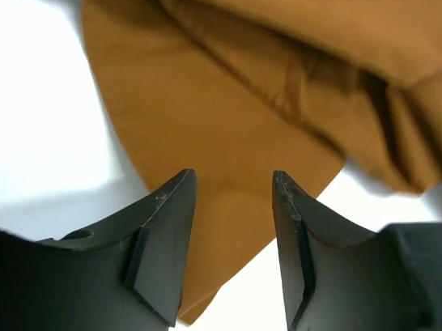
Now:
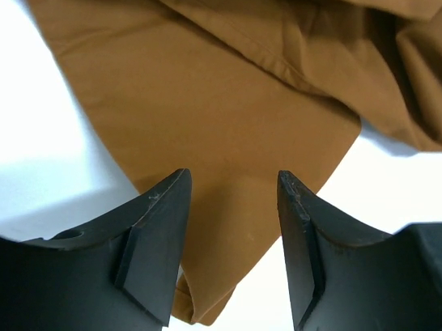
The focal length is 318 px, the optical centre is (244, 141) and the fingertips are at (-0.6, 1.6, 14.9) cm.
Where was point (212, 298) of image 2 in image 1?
[197, 296]
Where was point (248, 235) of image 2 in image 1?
[237, 243]
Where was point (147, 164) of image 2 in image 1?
[162, 170]
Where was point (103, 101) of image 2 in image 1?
[126, 110]
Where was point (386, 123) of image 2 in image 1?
[366, 161]
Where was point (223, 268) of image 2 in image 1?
[211, 270]
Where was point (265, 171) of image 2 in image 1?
[258, 188]
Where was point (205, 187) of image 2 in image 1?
[209, 196]
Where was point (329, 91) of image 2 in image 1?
[321, 126]
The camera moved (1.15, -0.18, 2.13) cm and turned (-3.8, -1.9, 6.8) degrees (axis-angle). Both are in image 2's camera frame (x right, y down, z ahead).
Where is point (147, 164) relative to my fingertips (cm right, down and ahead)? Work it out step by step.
In image 1: (162, 170)
Lens distortion: small
With the camera's turn undone = (162, 170) rotated by (3.8, 1.9, -6.8) degrees = (176, 157)
Shift in x = 176 − 147 = 29 px
Pixels from centre = 176 − 244 = -68 px
Depth = (focal length × move right − pixels from centre × move ahead) / shift = (318 × 1.15 − (-68) × 2.13) / 29 = (365.7 − (-144.84)) / 29 = 510.54 / 29 = 17.6 cm
Right of the camera = (x − centre x) × depth / focal length = (147 − 244) × 17.6 / 318 = -5.4 cm
Down from the camera = (y − centre y) × depth / focal length = (164 − 141) × 17.6 / 318 = 1.3 cm
From the fingertips = (right, down, depth) − fingertips = (-5.4, 1.3, 17.6) − (-0.6, 1.6, 14.9) = (-4.8, -0.3, 2.7) cm
If I closed now, would that point be between the fingertips? no
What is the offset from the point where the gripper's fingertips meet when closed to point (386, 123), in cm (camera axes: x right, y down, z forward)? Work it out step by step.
In image 1: (366, 161)
Lens distortion: small
With the camera's turn undone = (366, 161) rotated by (3.8, 1.9, -6.8) degrees = (378, 125)
Shift in x = 378 − 386 = -8 px, too small to triangulate
Estimated depth ≈ 22.9 cm
Right of the camera = (x − centre x) × depth / focal length = (386 − 244) × 22.9 / 318 = 10.2 cm
Down from the camera = (y − centre y) × depth / focal length = (123 − 141) × 22.9 / 318 = -1.3 cm
From the fingertips = (right, down, depth) − fingertips = (10.2, -1.3, 22.9) − (-0.6, 1.6, 14.9) = (10.8, -2.9, 8.0) cm
If I closed now, would that point be between the fingertips? no
